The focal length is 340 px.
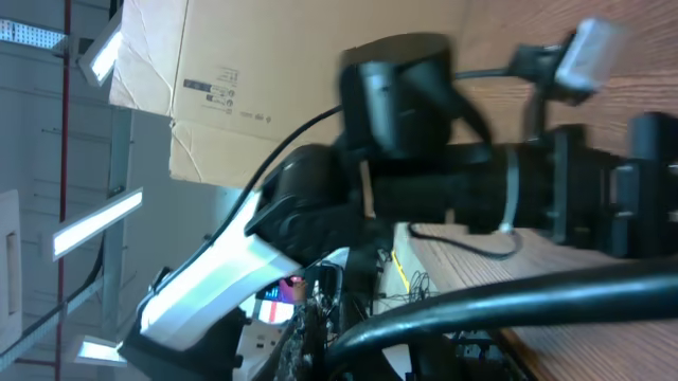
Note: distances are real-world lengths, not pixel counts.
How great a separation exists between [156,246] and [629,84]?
13.328 feet

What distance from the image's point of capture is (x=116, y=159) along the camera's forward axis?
330.3 centimetres

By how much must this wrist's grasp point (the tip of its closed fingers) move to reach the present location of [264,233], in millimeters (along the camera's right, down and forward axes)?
(-51, -3, 150)

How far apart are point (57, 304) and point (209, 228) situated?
1.544m

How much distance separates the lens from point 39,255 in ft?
10.121

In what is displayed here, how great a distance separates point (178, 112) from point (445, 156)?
79.7cm

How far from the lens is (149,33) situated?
80.1cm

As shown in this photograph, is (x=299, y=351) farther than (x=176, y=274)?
No

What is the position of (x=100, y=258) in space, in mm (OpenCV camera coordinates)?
(-2437, 723, 3522)

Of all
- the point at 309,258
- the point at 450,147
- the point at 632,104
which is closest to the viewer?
the point at 450,147

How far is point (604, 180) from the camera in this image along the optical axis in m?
0.175

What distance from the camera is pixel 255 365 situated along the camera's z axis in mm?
365

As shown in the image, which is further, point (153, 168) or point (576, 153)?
point (153, 168)

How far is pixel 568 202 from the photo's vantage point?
18.1 centimetres

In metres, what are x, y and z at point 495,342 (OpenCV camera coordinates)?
(0.223, 0.215, 0.478)

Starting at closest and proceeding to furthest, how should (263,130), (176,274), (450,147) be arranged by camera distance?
(450,147) < (176,274) < (263,130)

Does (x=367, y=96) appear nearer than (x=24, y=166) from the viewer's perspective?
Yes

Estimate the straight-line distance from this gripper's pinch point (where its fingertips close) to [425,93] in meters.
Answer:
0.132

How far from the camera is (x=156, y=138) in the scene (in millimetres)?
3461

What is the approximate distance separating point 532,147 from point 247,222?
7.81 inches

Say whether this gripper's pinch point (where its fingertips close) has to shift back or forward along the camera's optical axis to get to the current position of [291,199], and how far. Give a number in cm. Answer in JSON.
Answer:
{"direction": "forward", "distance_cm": 13.1}

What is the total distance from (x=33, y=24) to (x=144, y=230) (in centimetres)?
199.6

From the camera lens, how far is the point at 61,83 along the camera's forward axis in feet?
9.098

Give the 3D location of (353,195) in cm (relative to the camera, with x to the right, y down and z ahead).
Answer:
(1.2, 0.4, 22.9)

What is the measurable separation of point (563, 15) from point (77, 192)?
3857 mm

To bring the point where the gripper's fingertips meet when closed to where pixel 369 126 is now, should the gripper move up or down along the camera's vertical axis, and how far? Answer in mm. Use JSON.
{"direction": "up", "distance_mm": 72}

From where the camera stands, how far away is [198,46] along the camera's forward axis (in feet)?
2.683
